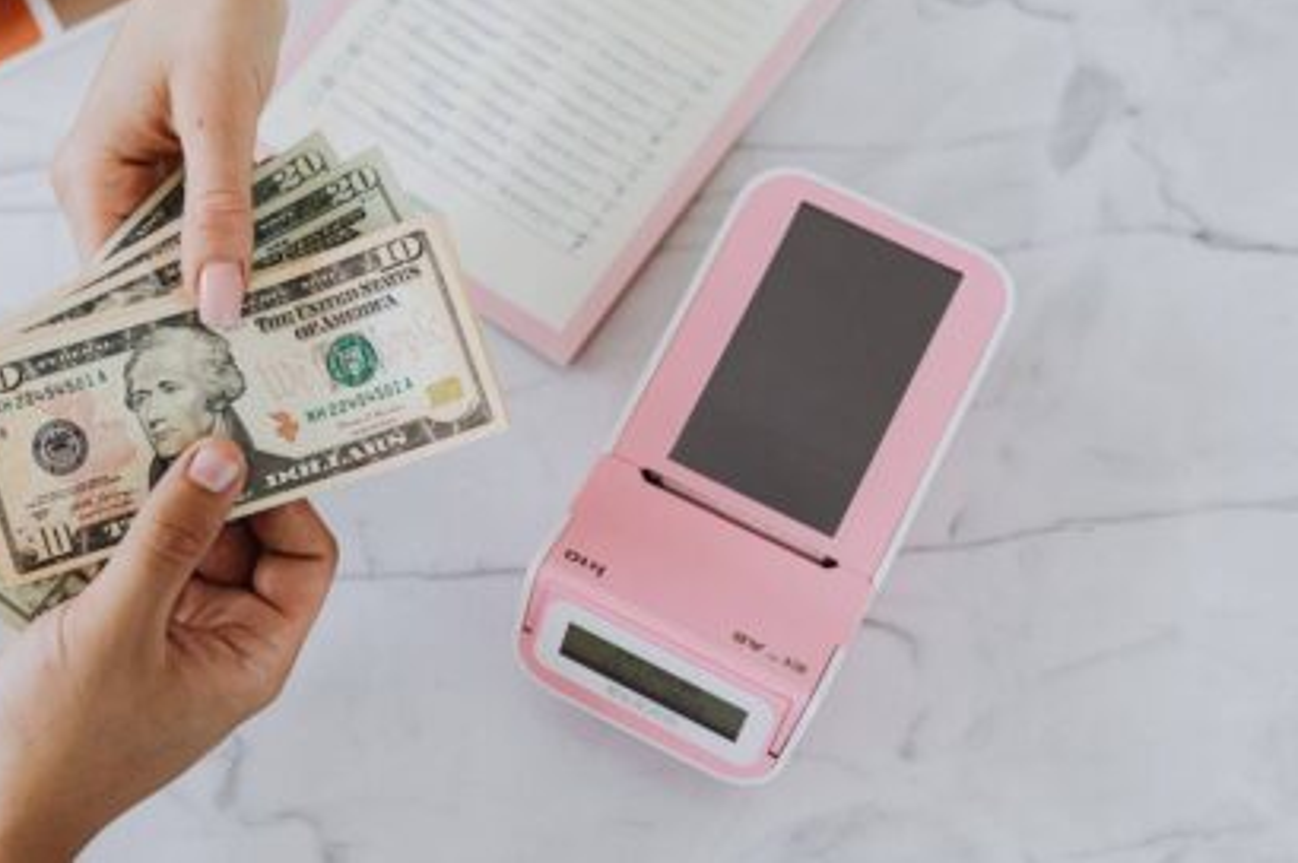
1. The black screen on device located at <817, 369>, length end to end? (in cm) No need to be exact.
It measures roughly 9 centimetres.
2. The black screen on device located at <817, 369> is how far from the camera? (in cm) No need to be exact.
78 centimetres.
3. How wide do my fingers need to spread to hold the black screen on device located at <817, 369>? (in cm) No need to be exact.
About 5 centimetres, judging by the image.
